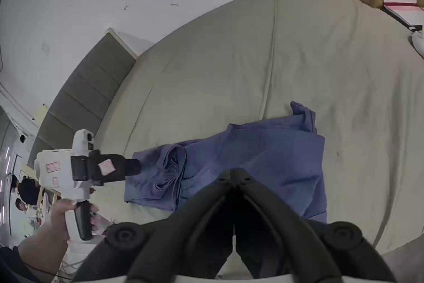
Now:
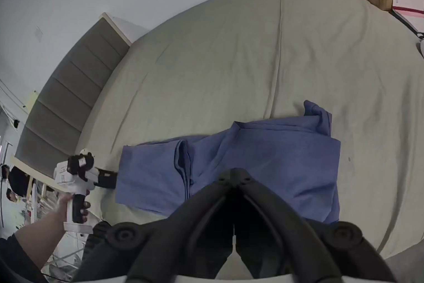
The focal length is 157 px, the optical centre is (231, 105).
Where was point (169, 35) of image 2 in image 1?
[173, 47]
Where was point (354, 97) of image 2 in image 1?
[342, 95]
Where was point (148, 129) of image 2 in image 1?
[156, 135]
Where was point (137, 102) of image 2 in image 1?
[145, 112]
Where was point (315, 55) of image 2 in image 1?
[305, 58]
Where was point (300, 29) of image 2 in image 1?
[292, 35]
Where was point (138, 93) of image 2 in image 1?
[146, 103]
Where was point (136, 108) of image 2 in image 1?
[145, 117]
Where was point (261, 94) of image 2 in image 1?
[255, 98]
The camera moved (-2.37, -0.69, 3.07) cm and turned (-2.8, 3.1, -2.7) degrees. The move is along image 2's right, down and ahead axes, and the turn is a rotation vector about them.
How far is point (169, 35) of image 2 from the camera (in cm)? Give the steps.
Same point in image 1: (173, 47)
Lens distortion: too large to triangulate
Depth by eye ≈ 71.4 cm
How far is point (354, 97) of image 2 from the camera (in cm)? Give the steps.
Same point in image 1: (342, 95)
Lens distortion: too large to triangulate
Depth by eye ≈ 22.1 cm
